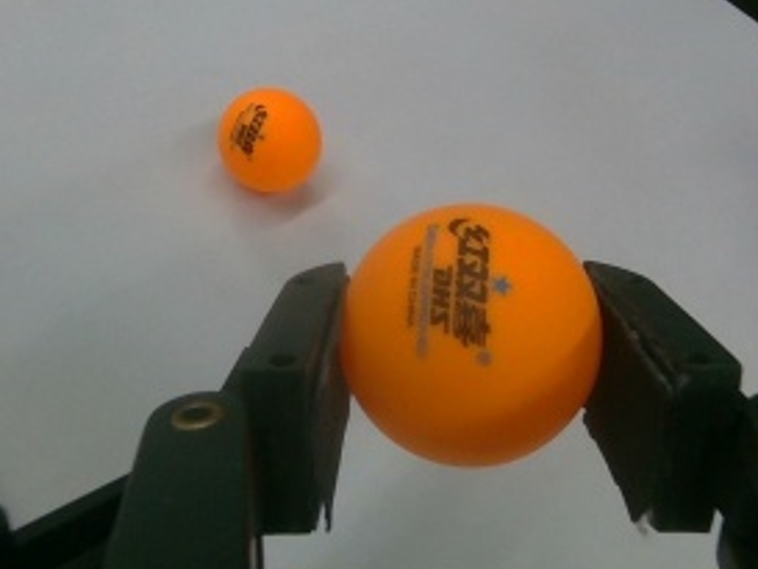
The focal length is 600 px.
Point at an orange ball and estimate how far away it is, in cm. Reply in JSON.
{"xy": [473, 317], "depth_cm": 6.9}
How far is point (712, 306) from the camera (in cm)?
28.7
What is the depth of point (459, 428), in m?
0.07
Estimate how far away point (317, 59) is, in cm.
30.5
